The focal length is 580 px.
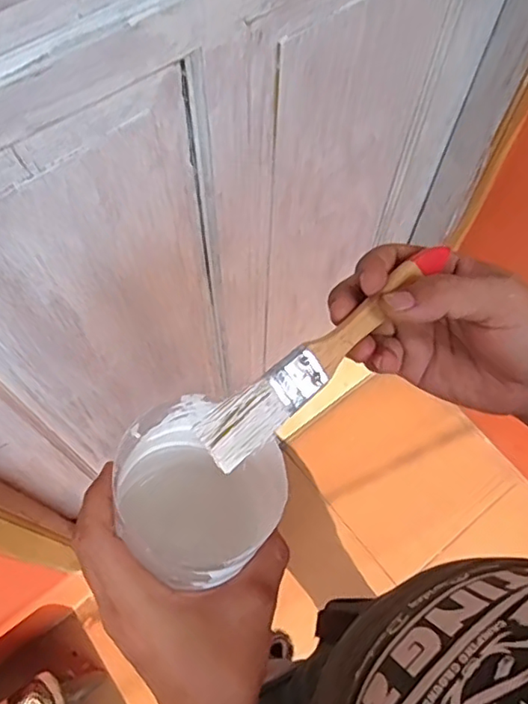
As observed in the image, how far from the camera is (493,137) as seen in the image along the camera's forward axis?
0.81 m

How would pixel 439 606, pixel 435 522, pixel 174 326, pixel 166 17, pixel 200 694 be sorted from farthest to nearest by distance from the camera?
1. pixel 435 522
2. pixel 174 326
3. pixel 166 17
4. pixel 439 606
5. pixel 200 694

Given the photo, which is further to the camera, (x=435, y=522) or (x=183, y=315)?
(x=435, y=522)

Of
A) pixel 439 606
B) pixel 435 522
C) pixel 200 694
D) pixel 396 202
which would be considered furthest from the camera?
pixel 435 522

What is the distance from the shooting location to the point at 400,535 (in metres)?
1.24

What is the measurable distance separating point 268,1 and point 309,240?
0.39 metres

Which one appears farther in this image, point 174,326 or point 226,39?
point 174,326

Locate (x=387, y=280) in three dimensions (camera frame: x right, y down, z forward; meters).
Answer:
(0.061, -0.035, 0.286)

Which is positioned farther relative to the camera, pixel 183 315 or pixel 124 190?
pixel 183 315

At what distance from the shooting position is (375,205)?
87.9cm

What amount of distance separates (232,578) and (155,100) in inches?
14.43

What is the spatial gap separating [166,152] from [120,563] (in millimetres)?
374

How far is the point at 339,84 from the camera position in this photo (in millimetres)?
610

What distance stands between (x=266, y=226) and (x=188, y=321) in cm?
17.2

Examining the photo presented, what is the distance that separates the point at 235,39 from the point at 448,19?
31.3 cm

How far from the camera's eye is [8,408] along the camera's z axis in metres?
0.66

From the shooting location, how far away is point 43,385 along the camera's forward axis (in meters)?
0.66

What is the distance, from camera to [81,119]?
1.418ft

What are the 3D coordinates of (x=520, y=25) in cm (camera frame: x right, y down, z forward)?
(28.8, -36.7, 66.5)

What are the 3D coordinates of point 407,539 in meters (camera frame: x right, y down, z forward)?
(0.309, 0.403, 1.235)

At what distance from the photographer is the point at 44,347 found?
0.61 metres

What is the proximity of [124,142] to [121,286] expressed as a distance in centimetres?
17.5

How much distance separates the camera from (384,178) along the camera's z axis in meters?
0.84
